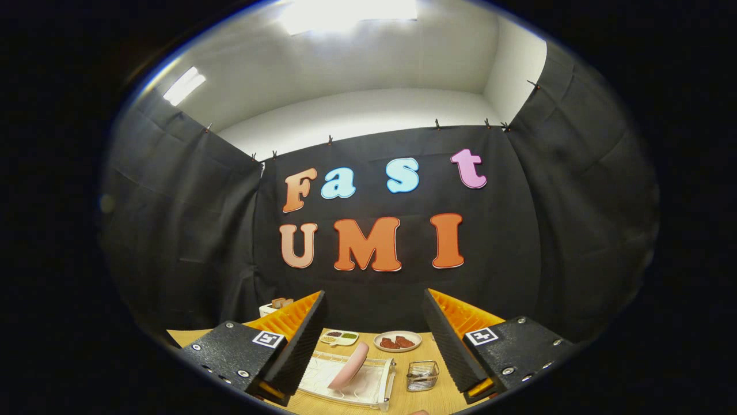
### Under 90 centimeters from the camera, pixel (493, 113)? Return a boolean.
false

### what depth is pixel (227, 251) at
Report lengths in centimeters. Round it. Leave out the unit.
84

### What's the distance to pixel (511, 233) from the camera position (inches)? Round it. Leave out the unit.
29

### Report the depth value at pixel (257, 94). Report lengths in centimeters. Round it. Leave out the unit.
151

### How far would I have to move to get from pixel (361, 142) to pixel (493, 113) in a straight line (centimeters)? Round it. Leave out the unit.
160

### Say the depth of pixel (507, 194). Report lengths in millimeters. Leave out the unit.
792

